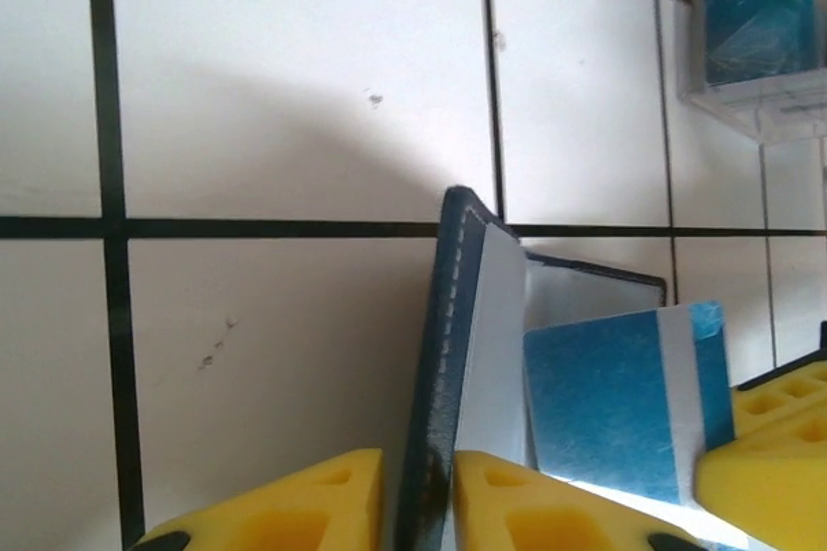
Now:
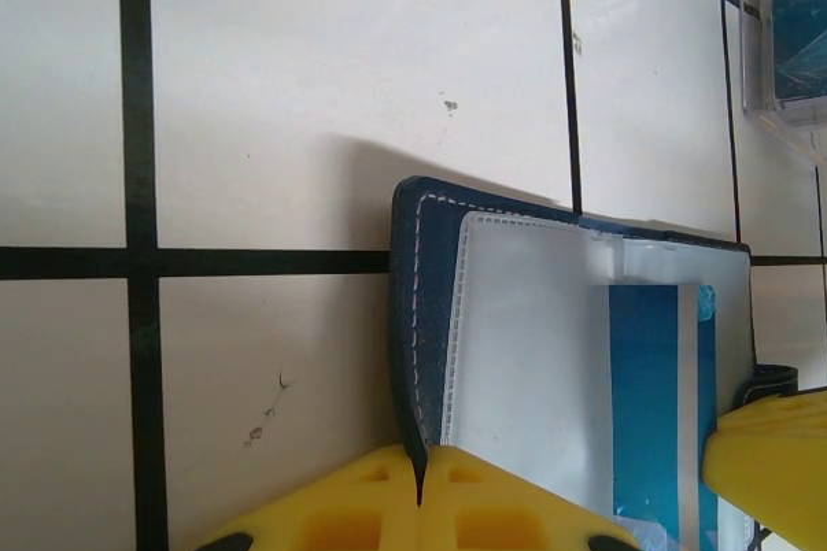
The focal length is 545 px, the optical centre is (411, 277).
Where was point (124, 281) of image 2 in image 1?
[100, 242]
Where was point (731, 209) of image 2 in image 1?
[663, 187]
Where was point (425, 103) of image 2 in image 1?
[352, 99]
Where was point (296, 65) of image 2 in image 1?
[238, 70]
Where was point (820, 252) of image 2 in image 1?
[764, 225]
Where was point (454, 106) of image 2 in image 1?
[380, 99]
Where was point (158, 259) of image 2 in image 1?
[128, 226]
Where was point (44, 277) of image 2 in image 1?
[40, 238]
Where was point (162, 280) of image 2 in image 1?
[131, 241]
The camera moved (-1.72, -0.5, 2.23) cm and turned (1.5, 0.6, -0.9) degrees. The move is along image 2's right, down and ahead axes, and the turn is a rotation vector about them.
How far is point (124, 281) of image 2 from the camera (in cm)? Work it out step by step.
Same point in image 1: (100, 242)
Lens distortion: small
With the camera's turn undone = (100, 242) rotated by (-1.5, -0.6, 0.9) degrees = (93, 251)
Disparity in x = 93 - 124 = -31 px
Pixels from centre = 93 - 411 = -318 px
Depth = (focal length * move right - pixels from centre * move ahead) / disparity = (545 * (-1.72) - (-318) * 2.23) / (-31) = (-937.4 - (-709.14)) / (-31) = -228.26 / (-31) = 7.4 cm
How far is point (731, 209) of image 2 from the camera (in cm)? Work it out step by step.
Same point in image 1: (663, 187)
Lens distortion: small
With the camera's turn undone = (663, 187) rotated by (-1.5, -0.6, 0.9) degrees = (656, 206)
Disparity in x = 656 - 731 = -75 px
Pixels from centre = 656 - 411 = 245 px
Depth = (focal length * move right - pixels from centre * move ahead) / disparity = (545 * (-1.72) - 245 * 2.23) / (-75) = (-937.4 - 546.35) / (-75) = -1483.75 / (-75) = 19.8 cm
